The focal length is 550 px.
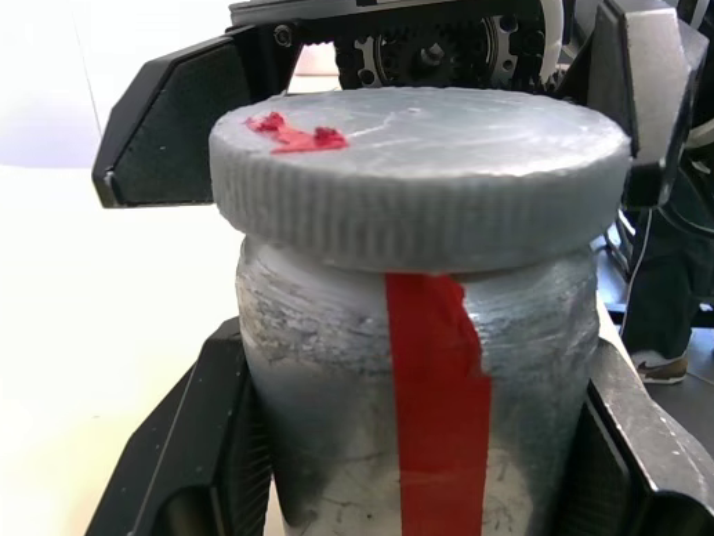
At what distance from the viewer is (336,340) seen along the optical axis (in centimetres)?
5.9

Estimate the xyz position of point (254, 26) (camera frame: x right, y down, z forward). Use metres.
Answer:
(-0.023, -0.054, 0.123)

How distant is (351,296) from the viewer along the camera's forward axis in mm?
57

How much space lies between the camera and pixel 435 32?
12.9 cm

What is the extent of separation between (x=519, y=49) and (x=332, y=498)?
11.1 cm

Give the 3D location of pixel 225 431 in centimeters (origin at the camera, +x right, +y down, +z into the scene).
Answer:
(-1.5, 1.9, 6.3)

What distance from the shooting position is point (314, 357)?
0.061 metres

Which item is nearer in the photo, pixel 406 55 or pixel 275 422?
pixel 275 422

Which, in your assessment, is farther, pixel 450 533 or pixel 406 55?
pixel 406 55

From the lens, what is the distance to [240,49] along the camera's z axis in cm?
11.9

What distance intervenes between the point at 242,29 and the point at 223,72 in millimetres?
15

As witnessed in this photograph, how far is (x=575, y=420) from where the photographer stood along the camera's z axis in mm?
66

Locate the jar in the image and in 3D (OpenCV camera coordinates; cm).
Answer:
(419, 469), at (0.7, 2.3, 6.3)

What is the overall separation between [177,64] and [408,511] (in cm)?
8.3

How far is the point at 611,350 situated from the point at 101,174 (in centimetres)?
7.6

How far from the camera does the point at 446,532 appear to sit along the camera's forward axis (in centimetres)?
6.7

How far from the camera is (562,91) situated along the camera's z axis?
12.4cm
